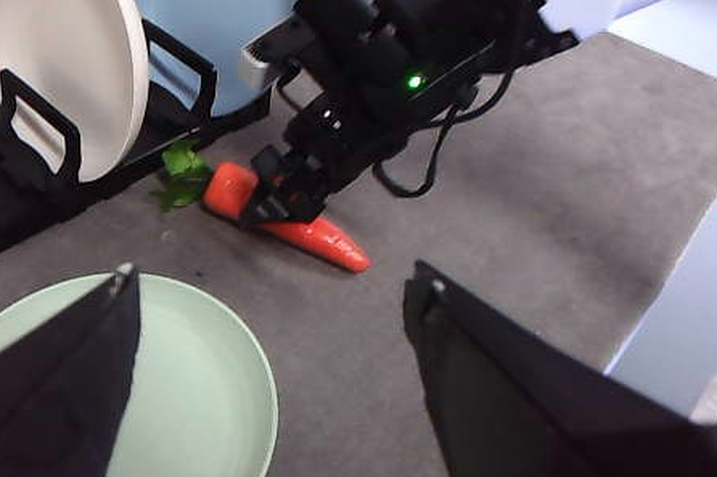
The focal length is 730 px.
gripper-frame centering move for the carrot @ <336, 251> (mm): right by 46, down by 197
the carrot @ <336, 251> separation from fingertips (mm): 420
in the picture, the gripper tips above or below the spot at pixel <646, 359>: above
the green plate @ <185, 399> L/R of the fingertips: left
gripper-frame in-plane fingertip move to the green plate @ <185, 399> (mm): left by 57, down by 243
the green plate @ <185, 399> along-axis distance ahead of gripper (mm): 261
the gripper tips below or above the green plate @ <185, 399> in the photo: above
